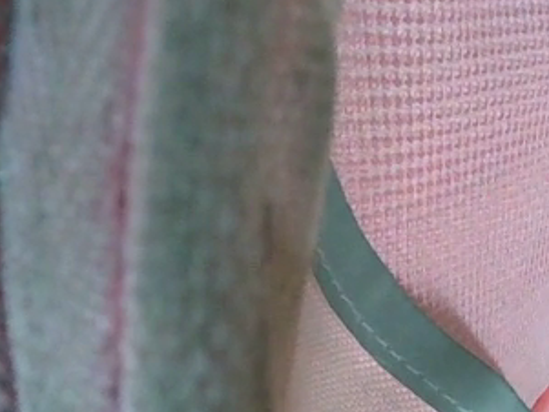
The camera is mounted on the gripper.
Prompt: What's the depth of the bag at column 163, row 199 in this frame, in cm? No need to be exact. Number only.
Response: 6

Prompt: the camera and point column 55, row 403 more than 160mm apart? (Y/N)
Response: N

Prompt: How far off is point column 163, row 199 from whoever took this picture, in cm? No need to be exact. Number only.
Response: 6

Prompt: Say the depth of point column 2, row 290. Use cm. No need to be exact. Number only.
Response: 7

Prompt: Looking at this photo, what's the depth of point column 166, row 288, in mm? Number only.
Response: 62

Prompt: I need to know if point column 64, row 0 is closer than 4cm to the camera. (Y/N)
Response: N

